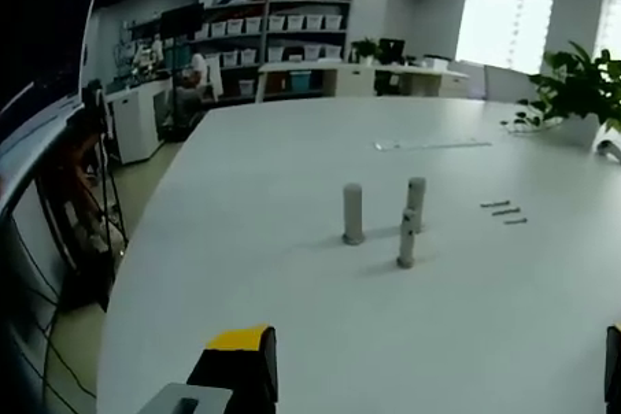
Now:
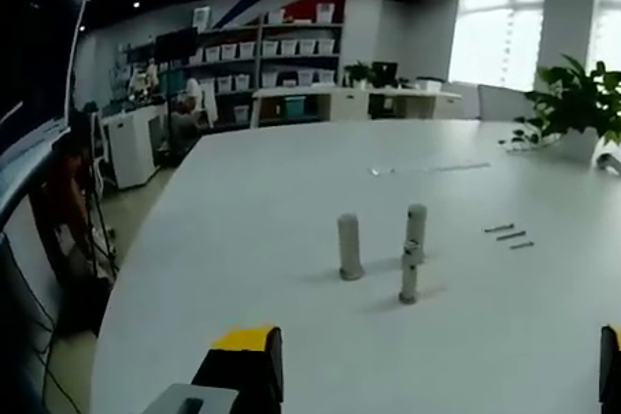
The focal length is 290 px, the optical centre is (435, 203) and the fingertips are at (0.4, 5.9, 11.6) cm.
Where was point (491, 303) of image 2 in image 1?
[484, 272]
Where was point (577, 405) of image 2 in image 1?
[570, 388]
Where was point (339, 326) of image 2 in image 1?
[339, 288]
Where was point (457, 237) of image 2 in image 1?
[455, 210]
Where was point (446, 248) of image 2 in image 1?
[443, 220]
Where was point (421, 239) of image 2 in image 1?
[419, 209]
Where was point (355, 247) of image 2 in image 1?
[358, 215]
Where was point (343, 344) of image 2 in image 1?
[342, 304]
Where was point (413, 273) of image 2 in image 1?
[411, 239]
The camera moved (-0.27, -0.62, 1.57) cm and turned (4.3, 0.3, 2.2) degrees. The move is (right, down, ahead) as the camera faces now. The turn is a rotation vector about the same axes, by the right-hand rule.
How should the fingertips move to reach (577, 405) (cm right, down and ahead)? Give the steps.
In image 1: (570, 388)
Lens distortion: too large to triangulate
Depth by eye ≈ 16.4 cm
Right of the camera ≈ 11.0 cm
Down from the camera ≈ 15.7 cm
From the fingertips = (right, down, depth) - fingertips = (11.0, 15.7, 16.4) - (0.4, 5.9, 11.6) = (10.6, 9.8, 4.8) cm
Between the fingers? no
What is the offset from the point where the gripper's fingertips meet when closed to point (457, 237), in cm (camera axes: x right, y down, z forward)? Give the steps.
In image 1: (455, 210)
Lens distortion: small
Without the rotation = (455, 210) rotated by (-4.3, -0.3, -2.2) degrees = (454, 231)
Disparity in y = 231 - 237 = -6 px, too small to triangulate
Depth by eye ≈ 37.8 cm
Right of the camera = (x - centre x) * depth / focal length = (457 - 435) * 37.8 / 290 = 2.9 cm
Down from the camera = (y - centre y) * depth / focal length = (237 - 203) * 37.8 / 290 = 4.4 cm
From the fingertips = (right, down, depth) - fingertips = (2.9, 4.4, 37.8) - (0.4, 5.9, 11.6) = (2.5, -1.5, 26.2) cm
Between the fingers? no
